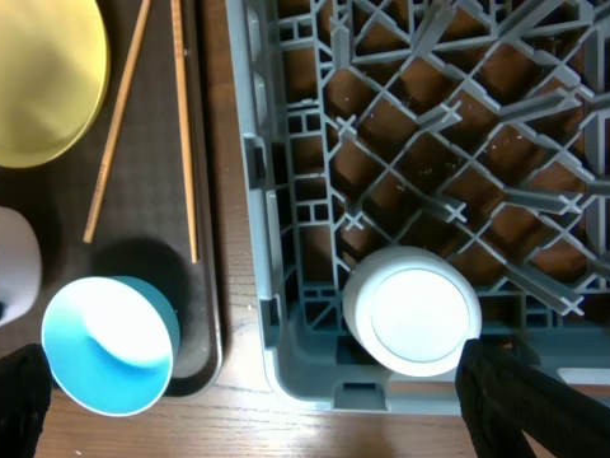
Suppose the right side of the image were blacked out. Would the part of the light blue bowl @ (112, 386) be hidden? no
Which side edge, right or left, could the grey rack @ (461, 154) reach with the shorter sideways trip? right
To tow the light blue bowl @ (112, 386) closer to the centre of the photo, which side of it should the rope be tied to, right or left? right
